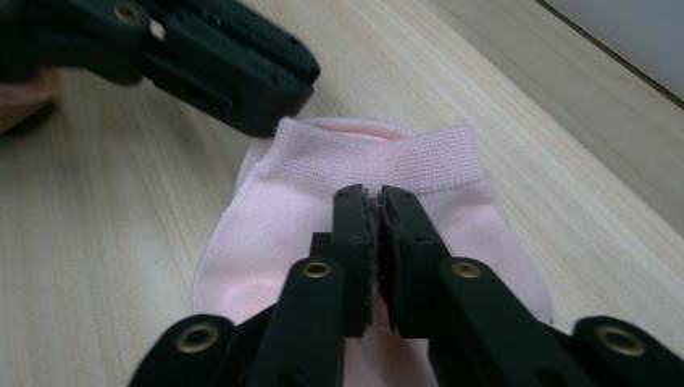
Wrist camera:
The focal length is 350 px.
I want the one farther from the camera, the small pale pink knitted sock at x=305, y=210 or the spot at pixel x=558, y=144.
Answer: the spot at pixel x=558, y=144
Is the spot at pixel x=442, y=55 nearer to the camera than the spot at pixel x=170, y=74, or the other way round?
Answer: Pretty sure it's the spot at pixel x=170, y=74.
Which is the closer of the two, the spot at pixel x=36, y=223 or the spot at pixel x=229, y=270?
Answer: It looks like the spot at pixel x=229, y=270 is nearer.
How far would I have to move to get from the spot at pixel x=170, y=74 to the small pale pink knitted sock at x=305, y=210 in a straight line?
Answer: About 2.0 in.
How far from the spot at pixel x=563, y=184 is the spot at pixel x=558, y=144?
Answer: Around 0.7 in, point to point.
